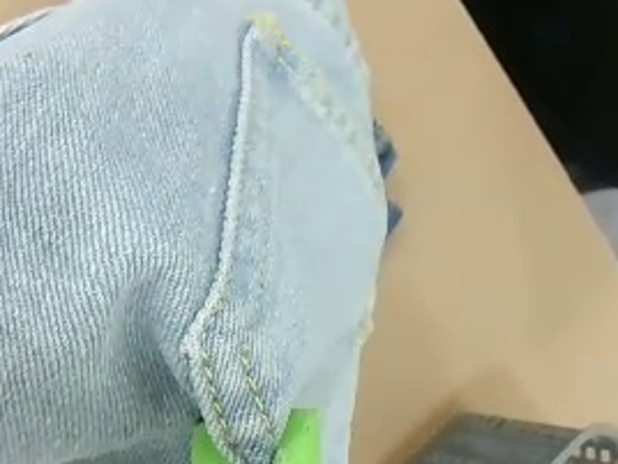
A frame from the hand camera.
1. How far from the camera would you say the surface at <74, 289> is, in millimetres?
about 130 mm
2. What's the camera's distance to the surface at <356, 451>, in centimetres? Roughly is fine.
about 47 cm
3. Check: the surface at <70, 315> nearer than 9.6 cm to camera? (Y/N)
N
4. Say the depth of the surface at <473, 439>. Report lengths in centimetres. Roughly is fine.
about 45 cm
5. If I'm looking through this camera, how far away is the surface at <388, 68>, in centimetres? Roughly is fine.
about 48 cm
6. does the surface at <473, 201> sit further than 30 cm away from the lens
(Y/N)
Y
